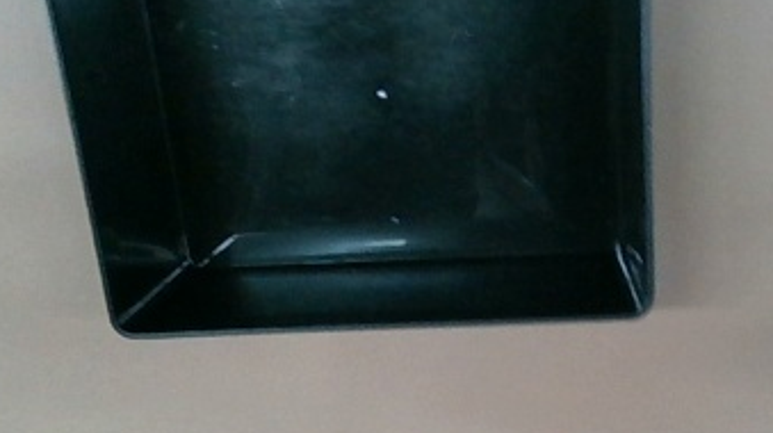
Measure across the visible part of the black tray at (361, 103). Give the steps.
Physical span ≈ 33.4 cm
Edges: (71, 113), (643, 91)
Span in the image = sqrt((643 - 71)^2 + (113 - 91)^2) = 572 px
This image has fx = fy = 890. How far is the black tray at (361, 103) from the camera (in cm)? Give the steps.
Depth = focal length * physical span / span in the image = 890 * 33.4 / 572 = 52.0 cm
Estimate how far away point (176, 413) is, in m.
0.657
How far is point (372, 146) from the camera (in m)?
0.585
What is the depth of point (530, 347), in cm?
62.2
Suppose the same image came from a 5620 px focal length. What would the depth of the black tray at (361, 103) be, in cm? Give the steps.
Depth = focal length * physical span / span in the image = 5620 * 33.4 / 572 = 328.2 cm
